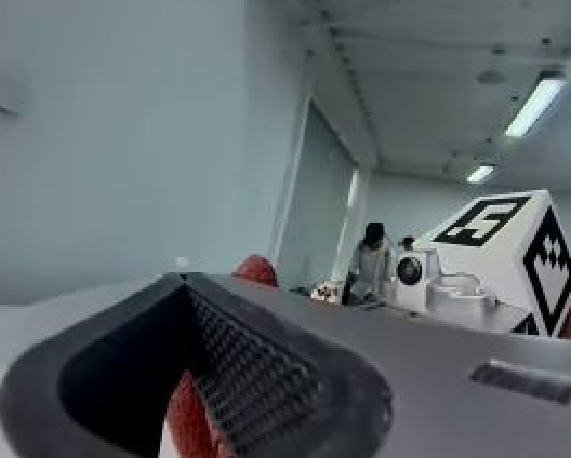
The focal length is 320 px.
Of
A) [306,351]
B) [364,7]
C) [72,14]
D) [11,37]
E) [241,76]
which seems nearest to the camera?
[306,351]

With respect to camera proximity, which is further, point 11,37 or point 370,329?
point 11,37

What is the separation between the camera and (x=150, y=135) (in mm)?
1028

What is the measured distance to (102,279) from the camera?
3.309 feet

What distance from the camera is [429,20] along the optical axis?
1953 millimetres

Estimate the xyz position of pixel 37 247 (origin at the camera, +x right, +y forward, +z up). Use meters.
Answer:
(-0.656, 0.752, -0.096)

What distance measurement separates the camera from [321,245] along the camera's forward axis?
421.4 cm

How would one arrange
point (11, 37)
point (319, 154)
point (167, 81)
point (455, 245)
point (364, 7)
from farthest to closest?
point (319, 154)
point (364, 7)
point (167, 81)
point (11, 37)
point (455, 245)

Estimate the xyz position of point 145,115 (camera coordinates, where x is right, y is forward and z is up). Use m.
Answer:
(-0.462, 0.982, 0.369)

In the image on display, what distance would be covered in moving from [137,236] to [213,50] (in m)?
0.835

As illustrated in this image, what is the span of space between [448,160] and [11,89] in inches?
194.86

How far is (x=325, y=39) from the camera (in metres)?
2.226

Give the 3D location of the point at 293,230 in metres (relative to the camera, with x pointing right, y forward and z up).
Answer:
(0.071, 3.200, -0.012)

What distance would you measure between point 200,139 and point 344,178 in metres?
3.555

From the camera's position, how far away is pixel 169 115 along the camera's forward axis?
3.571 feet

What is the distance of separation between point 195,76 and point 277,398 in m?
1.299

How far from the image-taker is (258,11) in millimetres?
1483

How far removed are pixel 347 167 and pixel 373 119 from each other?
3.053ft

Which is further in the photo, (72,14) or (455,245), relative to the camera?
(72,14)

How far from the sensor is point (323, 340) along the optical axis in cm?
8.5

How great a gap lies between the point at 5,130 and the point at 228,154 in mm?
1048

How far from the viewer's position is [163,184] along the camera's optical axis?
1160 mm

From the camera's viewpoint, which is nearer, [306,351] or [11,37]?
[306,351]
